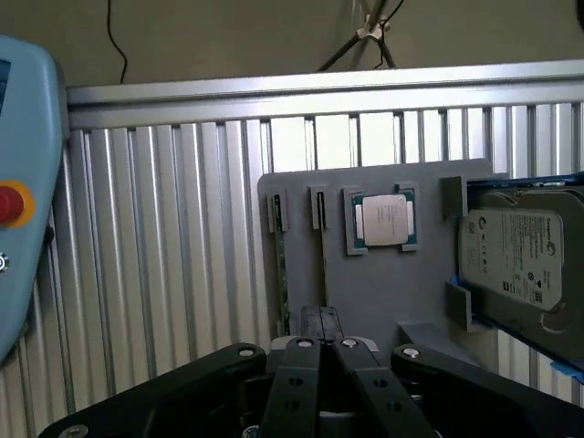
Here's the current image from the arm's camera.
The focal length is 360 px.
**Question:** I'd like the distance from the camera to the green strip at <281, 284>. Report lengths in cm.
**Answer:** 30.3 centimeters, roughly.

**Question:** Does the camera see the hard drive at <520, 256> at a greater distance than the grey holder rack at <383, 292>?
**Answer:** no

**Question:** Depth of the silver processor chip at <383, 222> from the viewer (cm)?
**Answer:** Close to 30.4 centimeters.

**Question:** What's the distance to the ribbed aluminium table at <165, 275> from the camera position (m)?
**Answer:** About 0.332 meters from the camera.

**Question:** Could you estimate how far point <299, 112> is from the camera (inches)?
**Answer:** Depth: 12.7 inches.

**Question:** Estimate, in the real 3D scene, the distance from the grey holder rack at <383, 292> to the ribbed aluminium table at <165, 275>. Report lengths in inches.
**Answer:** I get 7.9 inches.

